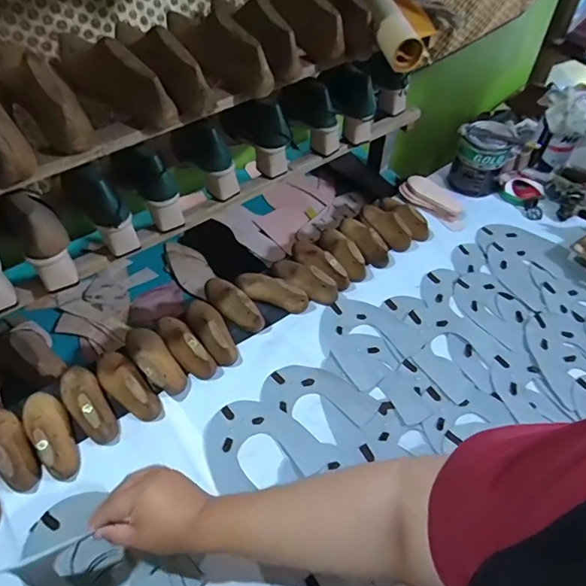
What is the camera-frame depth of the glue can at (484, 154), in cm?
100.2
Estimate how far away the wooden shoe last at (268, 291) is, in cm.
80.3
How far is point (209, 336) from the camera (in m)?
0.720
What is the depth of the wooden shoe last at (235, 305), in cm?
78.3
